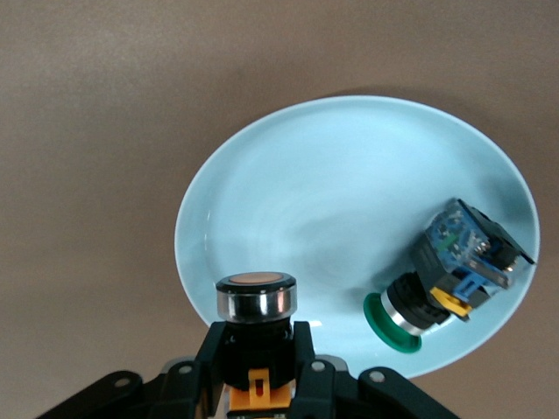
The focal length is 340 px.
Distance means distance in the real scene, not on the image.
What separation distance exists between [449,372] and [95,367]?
0.899 ft

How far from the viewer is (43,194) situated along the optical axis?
0.199 m

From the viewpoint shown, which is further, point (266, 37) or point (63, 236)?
point (63, 236)

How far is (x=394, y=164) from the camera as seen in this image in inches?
6.36

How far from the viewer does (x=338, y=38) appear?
142 millimetres

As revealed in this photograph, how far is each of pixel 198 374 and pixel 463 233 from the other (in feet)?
0.420

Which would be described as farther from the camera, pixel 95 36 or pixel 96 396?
pixel 95 36

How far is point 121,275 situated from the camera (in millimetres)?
223

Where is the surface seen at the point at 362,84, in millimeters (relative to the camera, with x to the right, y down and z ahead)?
(37, -55, 150)

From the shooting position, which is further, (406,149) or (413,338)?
(413,338)

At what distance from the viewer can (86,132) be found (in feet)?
0.579

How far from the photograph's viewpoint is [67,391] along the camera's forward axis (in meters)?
0.300

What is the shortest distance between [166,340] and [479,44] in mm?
259

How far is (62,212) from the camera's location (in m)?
0.204

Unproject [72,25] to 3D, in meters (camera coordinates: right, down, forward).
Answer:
(-0.093, -0.082, 0.152)

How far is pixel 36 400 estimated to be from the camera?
12.30 inches

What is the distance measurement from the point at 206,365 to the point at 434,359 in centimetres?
15.0
